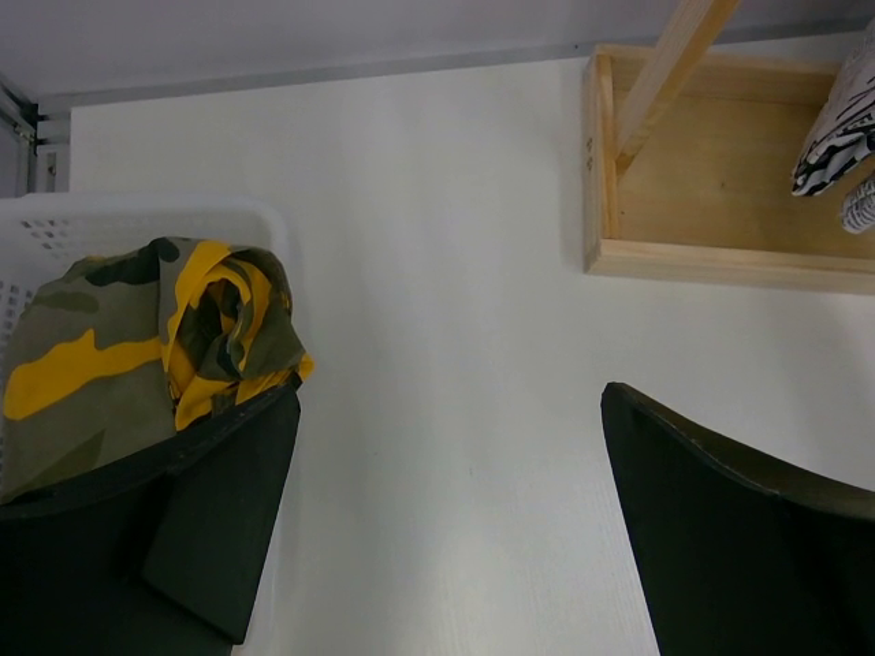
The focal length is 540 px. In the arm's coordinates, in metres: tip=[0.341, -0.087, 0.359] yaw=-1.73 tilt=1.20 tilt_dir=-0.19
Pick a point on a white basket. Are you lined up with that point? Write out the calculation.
White basket: pixel (49, 231)
Where the gripper would land if lowered vertically: (429, 474)
Gap right in the image ≈ -0.310 m
Gap up in the image ≈ 0.183 m
Image right, in the arm's axes = (cos(yaw), sin(yaw)) = (cos(-1.73), sin(-1.73)) = (-0.159, -0.987)
Image up, in the arm's axes = (-sin(yaw), cos(yaw)) = (0.987, -0.159)
Move = gap right * image right + gap up * image up = -0.310 * (-0.159, -0.987) + 0.183 * (0.987, -0.159) = (0.230, 0.277) m
Target = tip + move = (0.341, -0.087) + (0.230, 0.277) = (0.571, 0.190) m
Distance to move = sqrt(0.230^2 + 0.277^2) = 0.360 m
Lined up (within 0.02 m)? 0.360 >= 0.02, so no
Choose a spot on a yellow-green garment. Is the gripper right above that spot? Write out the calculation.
Yellow-green garment: pixel (162, 335)
Where the gripper would land if lowered vertically: (429, 474)
Gap right in the image ≈ -0.189 m
Gap up in the image ≈ 0.085 m
Image right, in the arm's axes = (cos(yaw), sin(yaw)) = (cos(-1.73), sin(-1.73)) = (-0.159, -0.987)
Image up, in the arm's axes = (-sin(yaw), cos(yaw)) = (0.987, -0.159)
Move = gap right * image right + gap up * image up = -0.189 * (-0.159, -0.987) + 0.085 * (0.987, -0.159) = (0.114, 0.173) m
Target = tip + move = (0.341, -0.087) + (0.114, 0.173) = (0.455, 0.086) m
Distance to move = sqrt(0.114^2 + 0.173^2) = 0.207 m
Lined up (within 0.02 m)? 0.207 >= 0.02, so no
